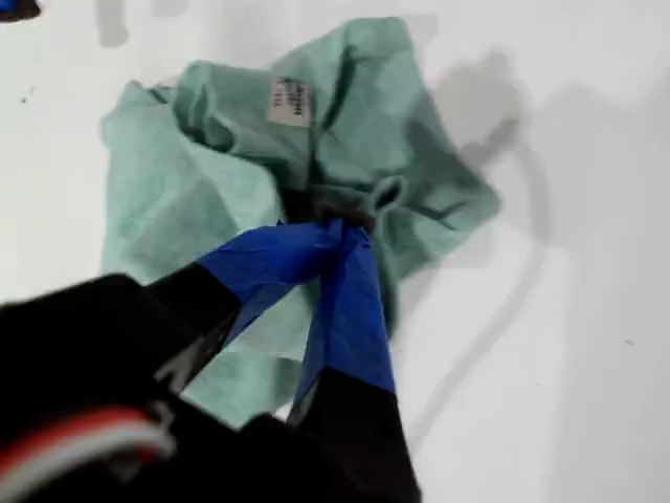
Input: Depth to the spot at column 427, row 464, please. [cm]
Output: approximately 26.6 centimetres
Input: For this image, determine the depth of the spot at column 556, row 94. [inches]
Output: approximately 9.6 inches
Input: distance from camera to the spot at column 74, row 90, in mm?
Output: approximately 307 millimetres
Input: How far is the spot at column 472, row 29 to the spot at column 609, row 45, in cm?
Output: approximately 6.2 centimetres
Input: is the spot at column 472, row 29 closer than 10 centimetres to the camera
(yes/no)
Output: no
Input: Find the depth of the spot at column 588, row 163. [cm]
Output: approximately 24.4 centimetres
